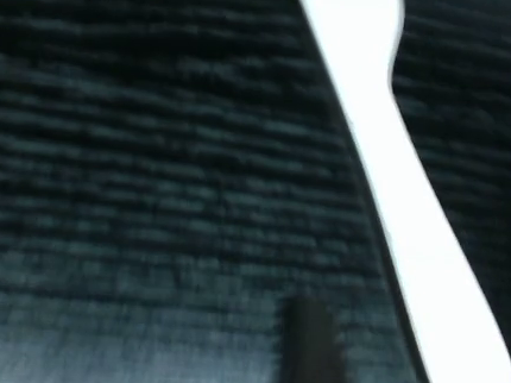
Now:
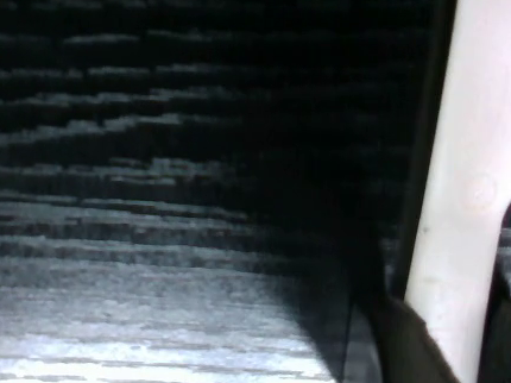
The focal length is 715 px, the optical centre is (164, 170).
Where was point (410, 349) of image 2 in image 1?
on the gripper
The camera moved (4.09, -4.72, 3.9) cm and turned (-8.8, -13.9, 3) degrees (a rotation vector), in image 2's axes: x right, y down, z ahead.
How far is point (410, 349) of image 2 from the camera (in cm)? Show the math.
In image 1: it moves with the camera, so can't triangulate
Depth by eye ≈ 9.2 cm
